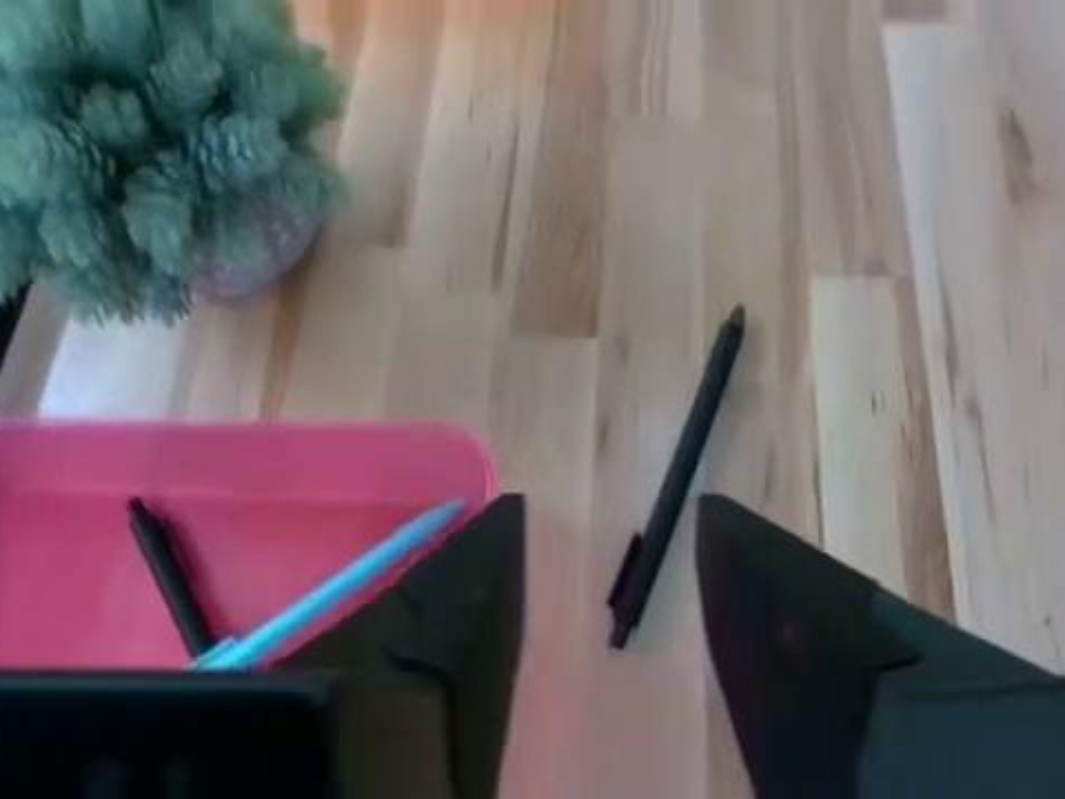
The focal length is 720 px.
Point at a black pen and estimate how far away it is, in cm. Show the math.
Pixel: (644, 558)
Endpoints: (610, 645), (740, 308)
Apparent size = sqrt((740 - 610)^2 + (645 - 308)^2) = 361 px
True size: about 14.6 cm
Distance from the camera = focal length * true size / apparent size = 720 * 14.6 / 361 = 29.1 cm
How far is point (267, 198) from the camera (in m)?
0.257
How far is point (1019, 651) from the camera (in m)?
0.248
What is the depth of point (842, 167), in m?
0.327
